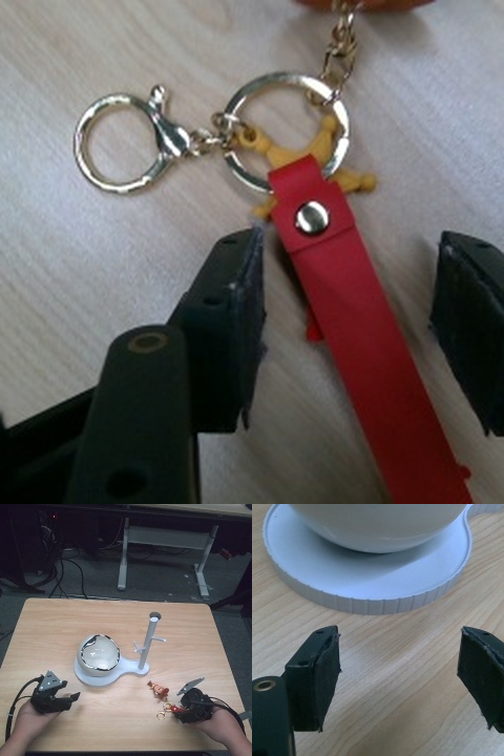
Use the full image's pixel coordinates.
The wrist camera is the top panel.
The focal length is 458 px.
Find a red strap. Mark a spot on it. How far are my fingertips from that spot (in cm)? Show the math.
Where the fingertips would meet: pixel (348, 278), depth ≈ 11.2 cm
Red strap: pixel (361, 337), depth ≈ 9.2 cm
Ahead = object depth - fingertip depth = 9.2 - 11.2 = -2.0 cm
Right of the fingertips ≈ 0.1 cm
Down from the fingertips ≈ 1.1 cm
Distance = √(ahead² + right² + down²) = √((-2.0)² + 0.1² + 1.1²) = 2.3 cm
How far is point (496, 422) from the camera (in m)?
0.07
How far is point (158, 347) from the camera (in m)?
0.07
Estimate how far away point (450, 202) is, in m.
0.11
